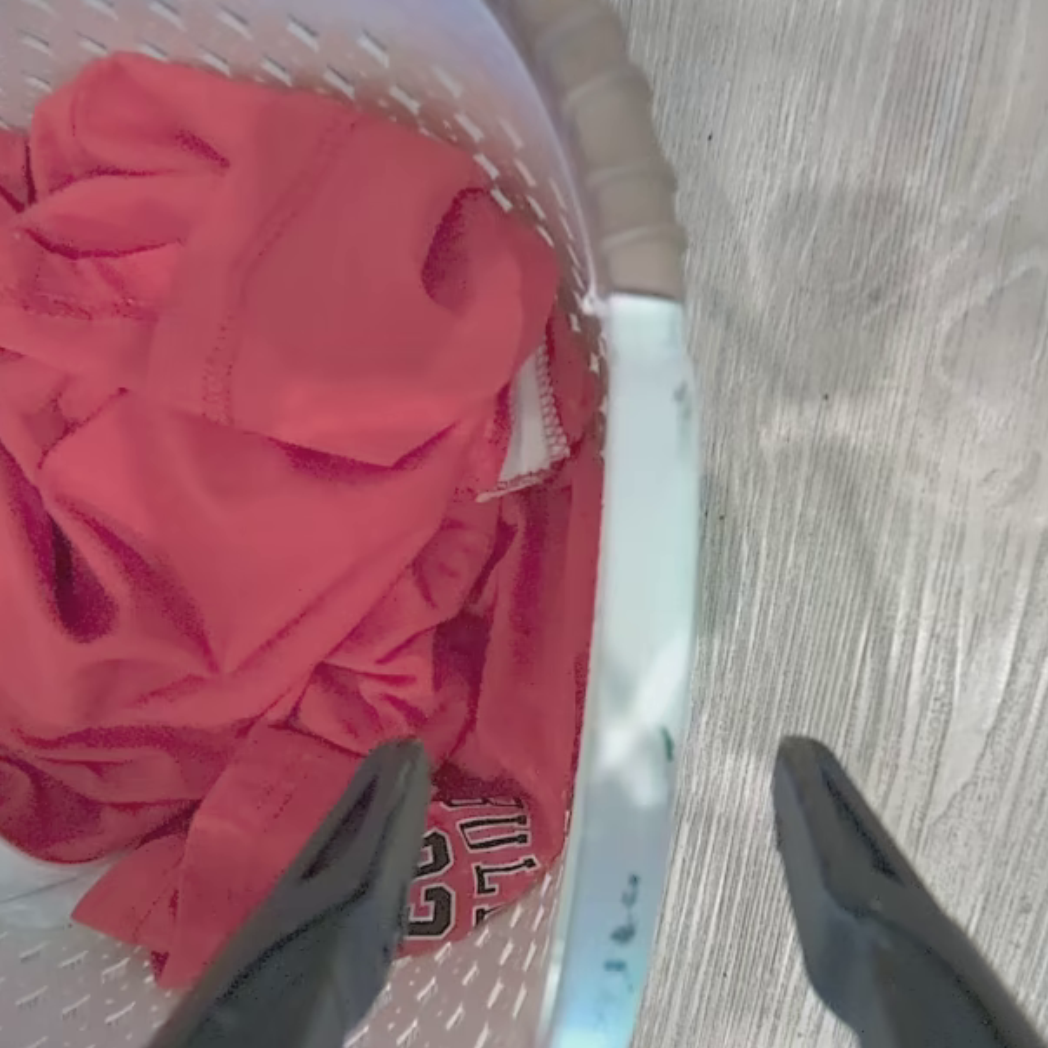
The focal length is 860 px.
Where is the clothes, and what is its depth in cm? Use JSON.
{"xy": [174, 452], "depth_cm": 18.8}
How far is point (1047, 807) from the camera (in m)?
0.28
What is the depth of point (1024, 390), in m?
0.26
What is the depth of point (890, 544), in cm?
27.4
